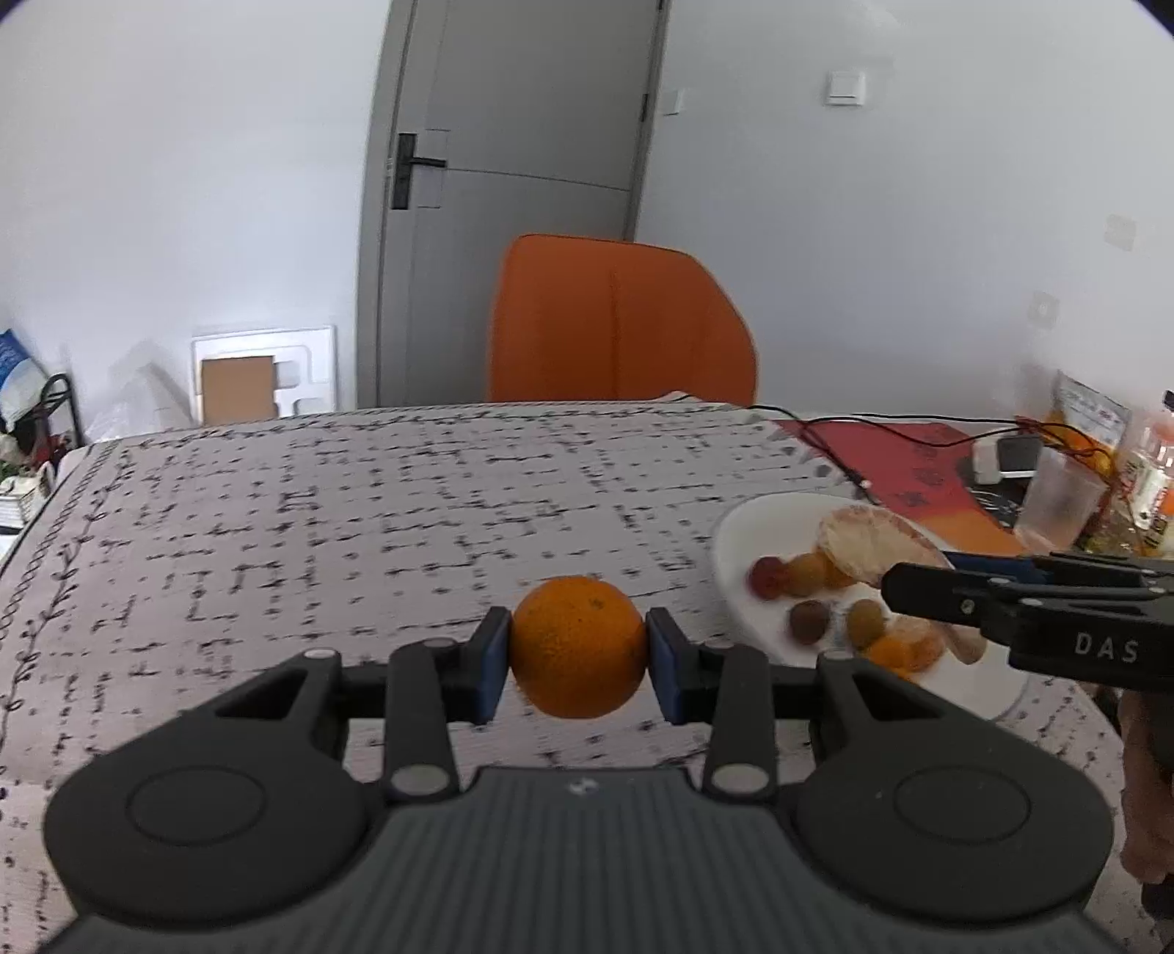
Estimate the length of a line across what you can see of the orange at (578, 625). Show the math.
Physical size: about 3.6 cm
Edges: (578, 575), (578, 718)
Apparent size = 718 - 575 = 143 px
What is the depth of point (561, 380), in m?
0.751
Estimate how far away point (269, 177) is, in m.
1.166
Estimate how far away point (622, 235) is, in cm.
168.6
